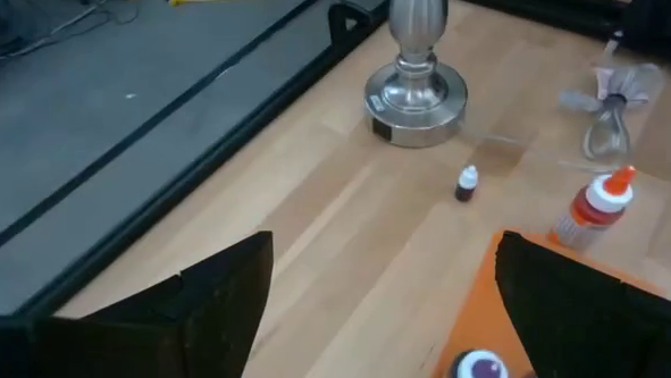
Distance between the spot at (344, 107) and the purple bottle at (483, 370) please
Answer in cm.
The vector from the spot at (344, 107) to the purple bottle at (483, 370) has a length of 36.6 centimeters.
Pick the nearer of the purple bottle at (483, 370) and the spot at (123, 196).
From the camera's viewpoint, the closer of the purple bottle at (483, 370) and the spot at (123, 196) is the purple bottle at (483, 370).
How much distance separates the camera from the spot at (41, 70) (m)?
The range from the camera to the spot at (41, 70) is 2.075 meters.
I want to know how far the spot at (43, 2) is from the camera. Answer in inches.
The estimated depth of the spot at (43, 2) from the camera is 98.3 inches.
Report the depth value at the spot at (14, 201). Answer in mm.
From the viewpoint of this photo, the spot at (14, 201) is 1563 millimeters away.
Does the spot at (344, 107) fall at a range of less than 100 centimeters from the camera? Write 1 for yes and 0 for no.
1
